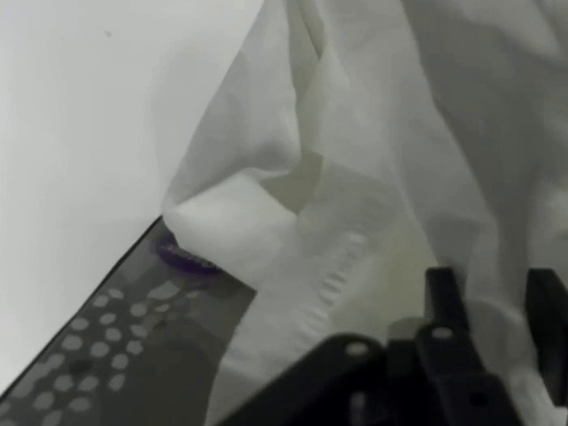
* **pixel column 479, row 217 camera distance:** 16 centimeters
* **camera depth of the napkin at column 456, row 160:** 17 centimeters
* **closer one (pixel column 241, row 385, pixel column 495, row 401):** Pixel column 495, row 401
